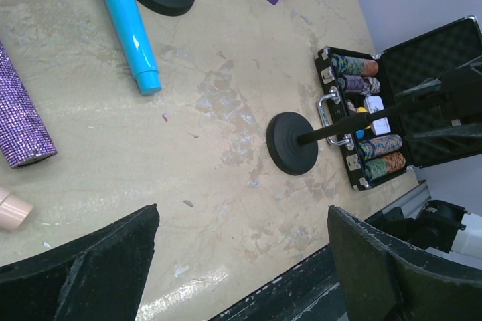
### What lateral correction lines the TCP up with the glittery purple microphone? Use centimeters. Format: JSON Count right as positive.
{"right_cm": -20.7}

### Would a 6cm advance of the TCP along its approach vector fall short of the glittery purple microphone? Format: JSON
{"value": true}

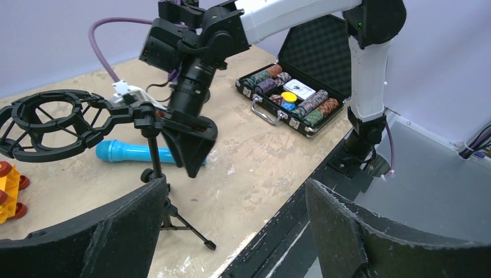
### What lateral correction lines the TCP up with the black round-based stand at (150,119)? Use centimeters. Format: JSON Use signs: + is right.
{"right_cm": -9.2}

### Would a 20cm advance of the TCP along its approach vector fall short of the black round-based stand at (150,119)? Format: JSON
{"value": false}

